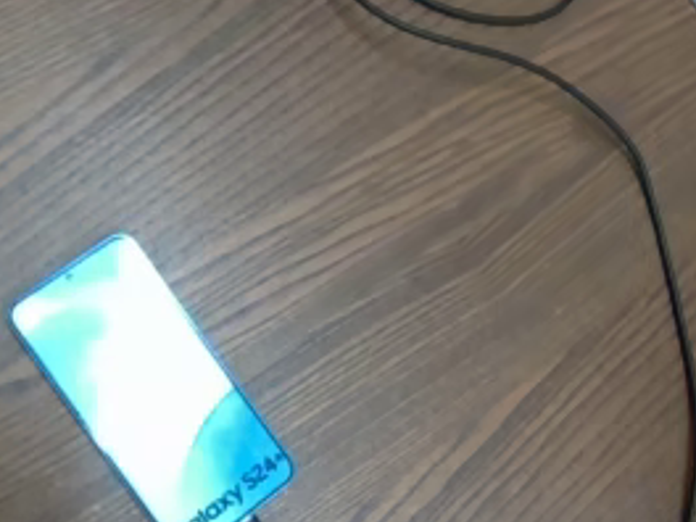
Estimate the phone at pixel x=104, y=322's real width, not how big it looks in the image. Answer in cm. I'd put it at 7.3 centimetres.
What length does the phone at pixel x=104, y=322 have (cm)? close to 15.8 centimetres
Can you tell how far the phone at pixel x=104, y=322 is from the camera (cm)? Maybe 44.2 centimetres.
